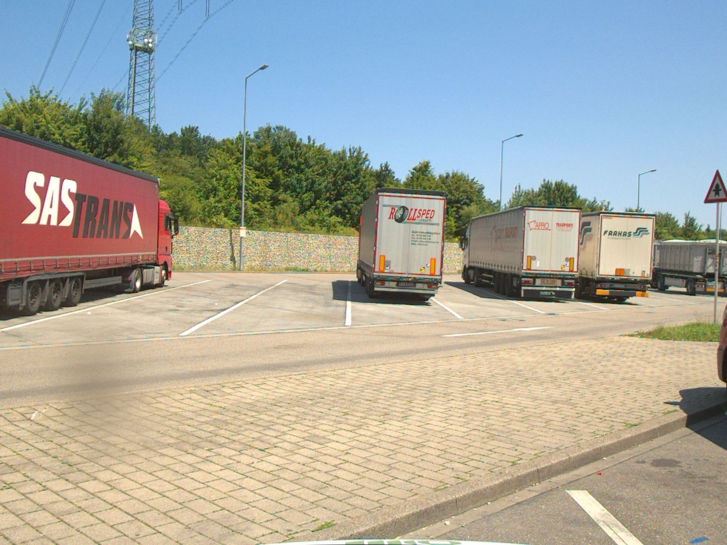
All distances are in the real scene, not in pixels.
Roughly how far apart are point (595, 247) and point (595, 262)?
0.73 meters

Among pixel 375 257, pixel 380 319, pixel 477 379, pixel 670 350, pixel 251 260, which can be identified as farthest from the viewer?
pixel 251 260

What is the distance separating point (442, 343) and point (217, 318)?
7.11 meters

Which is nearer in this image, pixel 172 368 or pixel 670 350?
pixel 172 368

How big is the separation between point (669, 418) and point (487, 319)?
49.7 ft

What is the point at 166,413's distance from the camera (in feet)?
21.8

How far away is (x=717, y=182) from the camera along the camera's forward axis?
17058 millimetres

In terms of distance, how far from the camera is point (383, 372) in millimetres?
9451

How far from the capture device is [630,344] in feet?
44.7

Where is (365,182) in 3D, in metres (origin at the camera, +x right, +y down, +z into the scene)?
(0.13, -7.11, 60.96)

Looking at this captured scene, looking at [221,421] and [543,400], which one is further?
[543,400]

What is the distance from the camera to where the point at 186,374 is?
9701 millimetres

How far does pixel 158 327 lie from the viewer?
1674 cm

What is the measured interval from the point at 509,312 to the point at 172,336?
43.9 feet

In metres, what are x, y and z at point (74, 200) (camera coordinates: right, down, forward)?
(-7.75, -1.86, 19.68)

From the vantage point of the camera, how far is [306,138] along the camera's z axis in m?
61.4

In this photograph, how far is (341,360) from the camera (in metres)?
11.4

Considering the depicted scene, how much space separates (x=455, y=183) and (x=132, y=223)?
51.6 m

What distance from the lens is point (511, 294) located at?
34.7 m

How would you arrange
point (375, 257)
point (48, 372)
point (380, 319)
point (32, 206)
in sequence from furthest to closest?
point (375, 257) > point (380, 319) > point (32, 206) > point (48, 372)

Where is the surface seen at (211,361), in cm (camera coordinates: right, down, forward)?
(-231, 129, 1119)

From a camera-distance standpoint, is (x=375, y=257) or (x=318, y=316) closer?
(x=318, y=316)

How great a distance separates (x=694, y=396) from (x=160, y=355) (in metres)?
7.83
